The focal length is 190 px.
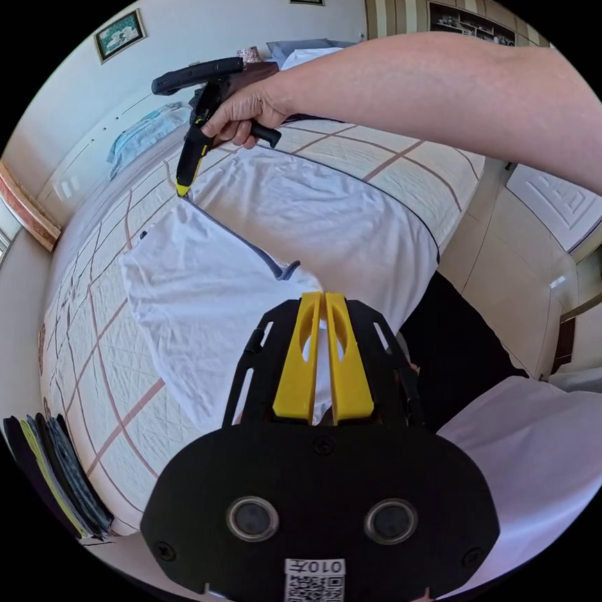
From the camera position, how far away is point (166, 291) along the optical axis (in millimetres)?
290

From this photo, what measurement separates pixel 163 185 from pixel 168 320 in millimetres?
499

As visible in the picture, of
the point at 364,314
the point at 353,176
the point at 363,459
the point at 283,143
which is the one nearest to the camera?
the point at 363,459

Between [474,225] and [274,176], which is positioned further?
[474,225]

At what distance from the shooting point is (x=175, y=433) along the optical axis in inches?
8.26

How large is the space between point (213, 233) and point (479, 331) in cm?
54.6

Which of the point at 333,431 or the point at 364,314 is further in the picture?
the point at 364,314

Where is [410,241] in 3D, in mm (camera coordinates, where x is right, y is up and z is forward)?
(169, 94, 265)

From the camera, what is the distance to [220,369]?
0.231 metres

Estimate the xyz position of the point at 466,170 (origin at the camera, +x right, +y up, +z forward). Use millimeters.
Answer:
(416, 336, 310)

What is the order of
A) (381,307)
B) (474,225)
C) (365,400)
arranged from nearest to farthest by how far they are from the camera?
(365,400)
(381,307)
(474,225)

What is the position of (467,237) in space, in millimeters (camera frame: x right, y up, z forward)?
(1039, 399, 898)

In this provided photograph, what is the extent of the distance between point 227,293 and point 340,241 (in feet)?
0.575

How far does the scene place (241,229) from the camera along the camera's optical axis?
305mm

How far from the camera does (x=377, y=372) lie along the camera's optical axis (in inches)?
2.84

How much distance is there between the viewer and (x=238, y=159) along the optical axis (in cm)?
42.3

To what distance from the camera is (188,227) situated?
1.119 ft

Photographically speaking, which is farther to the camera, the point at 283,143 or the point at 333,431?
the point at 283,143

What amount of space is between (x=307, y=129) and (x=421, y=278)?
1.744ft

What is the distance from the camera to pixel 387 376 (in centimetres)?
7.0

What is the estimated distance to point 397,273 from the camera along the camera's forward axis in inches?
10.06

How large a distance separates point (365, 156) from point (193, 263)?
1.346ft

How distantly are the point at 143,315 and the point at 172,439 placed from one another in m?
0.209
